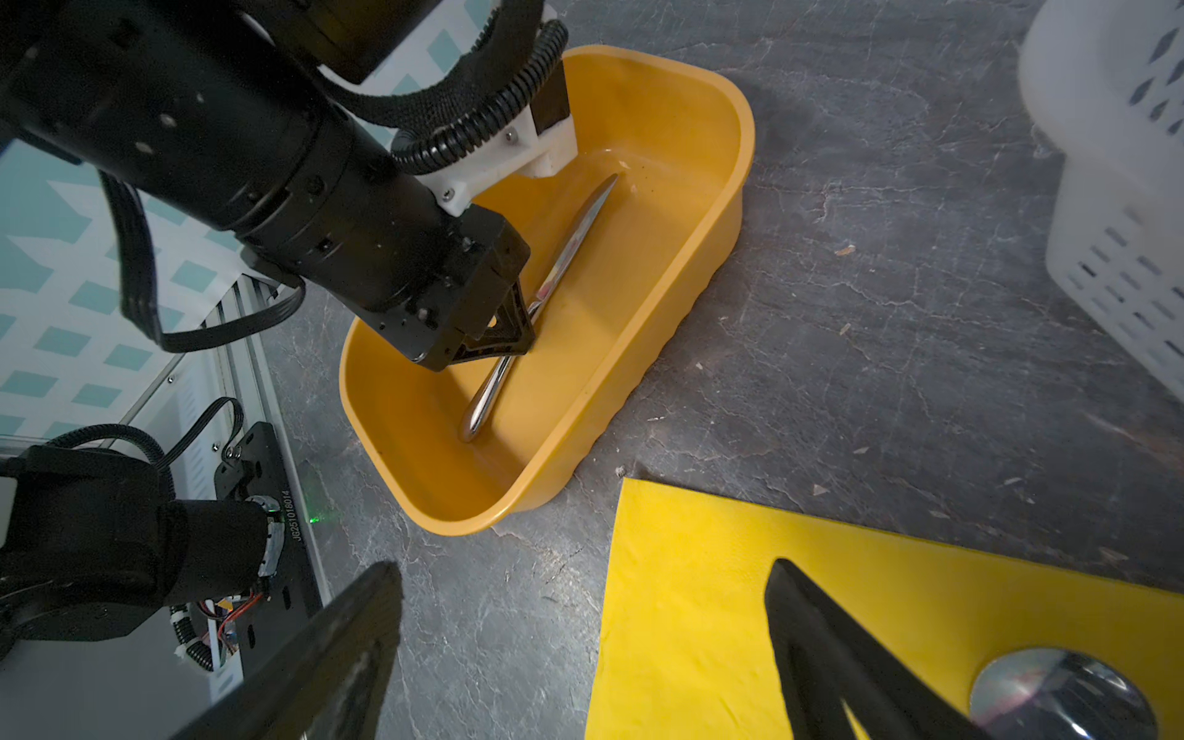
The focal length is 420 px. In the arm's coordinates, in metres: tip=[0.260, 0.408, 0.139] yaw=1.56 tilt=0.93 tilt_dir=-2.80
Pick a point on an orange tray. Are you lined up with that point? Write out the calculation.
Orange tray: pixel (663, 119)
Where the gripper would land, going straight down: (685, 561)
Gap right in the picture ~ 0.018 m, after correcting for the viewing angle (in raw pixels, the point is left of the landing spot)
Gap up in the picture ~ 0.218 m
Picture right, in the arm's axes = (cos(yaw), sin(yaw)) = (cos(1.56), sin(1.56)) = (0.011, 1.000)
Picture up, in the arm's axes = (-sin(yaw), cos(yaw)) = (-1.000, 0.011)
Move = gap right * picture right + gap up * picture up = 0.018 * (0.011, 1.000) + 0.218 * (-1.000, 0.011) = (-0.218, 0.020) m
New position = tip + move = (0.260, 0.408) + (-0.218, 0.020) = (0.042, 0.428) m
Distance to move = sqrt((-0.218)**2 + 0.020**2) = 0.219 m
Lined up (within 0.02 m)? 0.219 >= 0.02, so no
